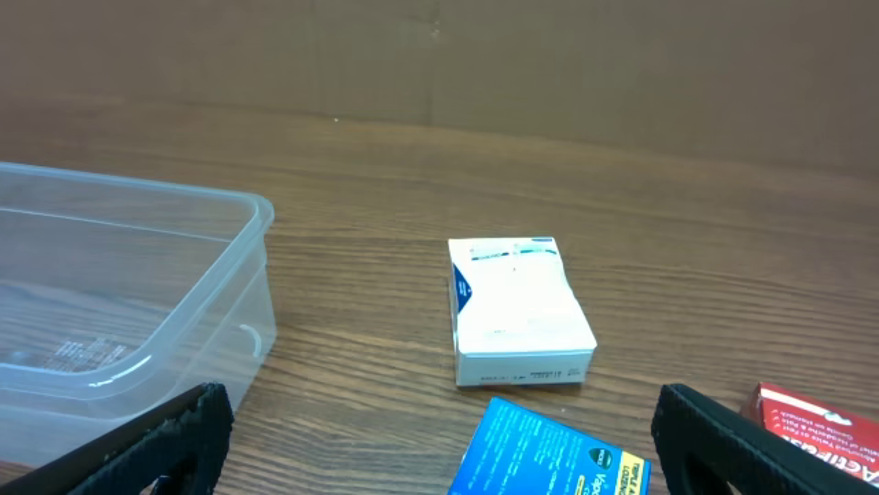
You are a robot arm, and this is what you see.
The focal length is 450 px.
(1) How far apart are the fingertips and the white box seen at <523, 336>? Report lengths in centimetres.
Solution: 17.3
(2) Report the horizontal and vertical correction that brings the gripper in line with the blue box seen at <529, 455>. Report lengths in centimetres.
Solution: 4.4 to the right, 10.8 down
